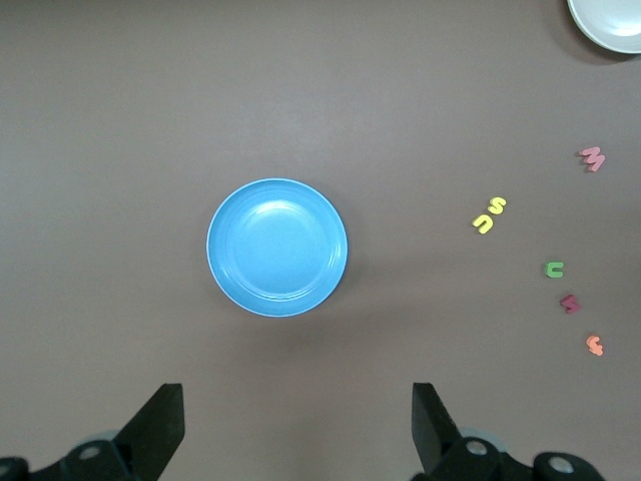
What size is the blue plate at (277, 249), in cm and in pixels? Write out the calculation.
Actual span: about 19.9 cm
Edges: (206, 248), (348, 248)
Span in pixels = 348 - 206 = 142 px
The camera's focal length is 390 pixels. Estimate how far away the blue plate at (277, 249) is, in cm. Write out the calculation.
Depth = focal length * actual span / span in pixels = 390 * 19.9 / 142 = 54.7 cm
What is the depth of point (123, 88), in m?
0.54
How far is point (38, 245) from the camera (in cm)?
56.4
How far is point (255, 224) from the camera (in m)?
0.56
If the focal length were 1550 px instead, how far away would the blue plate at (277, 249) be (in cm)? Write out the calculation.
Depth = focal length * actual span / span in pixels = 1550 * 19.9 / 142 = 217.2 cm
